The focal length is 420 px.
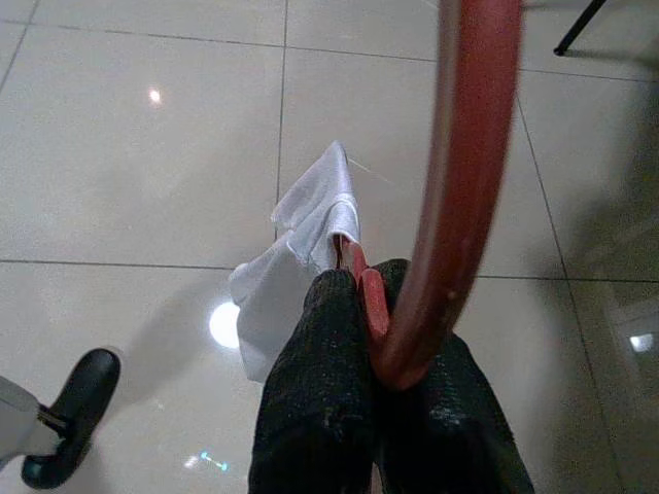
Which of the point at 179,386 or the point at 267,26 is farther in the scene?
the point at 267,26

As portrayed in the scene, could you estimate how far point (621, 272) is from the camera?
0.865m

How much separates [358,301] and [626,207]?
1071mm

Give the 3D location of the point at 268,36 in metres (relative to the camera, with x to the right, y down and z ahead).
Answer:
(-0.137, -0.474, 0.973)

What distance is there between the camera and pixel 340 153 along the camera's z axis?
198 millimetres

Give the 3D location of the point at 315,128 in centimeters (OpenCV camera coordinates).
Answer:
(-2.5, -23.8, 89.0)

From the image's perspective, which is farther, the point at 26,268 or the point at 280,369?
the point at 26,268

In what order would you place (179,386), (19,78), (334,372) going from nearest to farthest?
(334,372)
(179,386)
(19,78)

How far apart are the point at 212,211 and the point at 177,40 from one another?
441 millimetres

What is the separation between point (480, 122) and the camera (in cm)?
5.2

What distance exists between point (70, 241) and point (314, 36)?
27.27 inches

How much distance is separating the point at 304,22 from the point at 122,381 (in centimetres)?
86.7

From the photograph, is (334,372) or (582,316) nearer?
(334,372)

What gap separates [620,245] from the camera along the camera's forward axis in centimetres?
88.3

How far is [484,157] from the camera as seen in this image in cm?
5.3

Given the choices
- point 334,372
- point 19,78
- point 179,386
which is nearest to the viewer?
point 334,372

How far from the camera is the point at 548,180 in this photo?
0.919 m

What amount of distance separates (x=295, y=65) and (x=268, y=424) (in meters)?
0.988

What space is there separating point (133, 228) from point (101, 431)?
1.084ft

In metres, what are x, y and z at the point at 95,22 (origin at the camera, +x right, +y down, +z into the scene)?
(-0.514, -0.483, 0.929)

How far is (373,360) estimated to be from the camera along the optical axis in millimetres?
63

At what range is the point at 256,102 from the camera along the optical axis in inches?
35.28

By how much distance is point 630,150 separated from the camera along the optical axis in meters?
0.977
